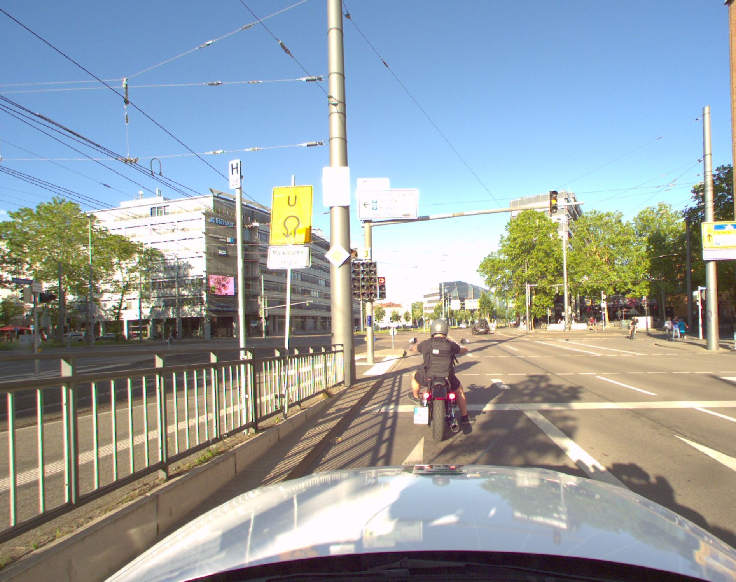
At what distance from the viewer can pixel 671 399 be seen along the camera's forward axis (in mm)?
6276

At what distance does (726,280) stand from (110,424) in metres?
42.5

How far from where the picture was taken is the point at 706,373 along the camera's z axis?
9.06 m

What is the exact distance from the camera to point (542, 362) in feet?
42.7

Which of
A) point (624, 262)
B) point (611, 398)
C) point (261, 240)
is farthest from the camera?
point (624, 262)

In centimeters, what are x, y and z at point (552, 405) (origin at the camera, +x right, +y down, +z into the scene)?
(336, 205, 627)

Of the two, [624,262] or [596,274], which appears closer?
[596,274]

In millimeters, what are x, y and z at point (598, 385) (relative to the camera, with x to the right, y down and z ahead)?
(5467, 2191, 8049)

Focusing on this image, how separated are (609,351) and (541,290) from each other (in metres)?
48.8

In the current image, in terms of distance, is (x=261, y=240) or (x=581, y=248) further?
(x=581, y=248)

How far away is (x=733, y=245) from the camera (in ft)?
50.7

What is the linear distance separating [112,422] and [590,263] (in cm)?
6526

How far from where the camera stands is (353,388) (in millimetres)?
8152

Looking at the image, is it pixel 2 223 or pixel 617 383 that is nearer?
pixel 617 383

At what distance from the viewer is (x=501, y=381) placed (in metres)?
9.06

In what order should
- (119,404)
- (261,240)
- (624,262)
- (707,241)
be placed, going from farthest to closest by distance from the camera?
(624,262) > (707,241) > (261,240) > (119,404)

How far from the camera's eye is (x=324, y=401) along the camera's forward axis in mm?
6552

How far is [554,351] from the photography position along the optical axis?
58.2 ft

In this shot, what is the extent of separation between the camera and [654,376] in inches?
351

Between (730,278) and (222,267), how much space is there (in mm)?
72521

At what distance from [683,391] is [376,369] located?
331 inches

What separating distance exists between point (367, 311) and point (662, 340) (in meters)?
21.7

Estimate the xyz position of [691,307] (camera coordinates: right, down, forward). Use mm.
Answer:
(28546, 1291, 29138)
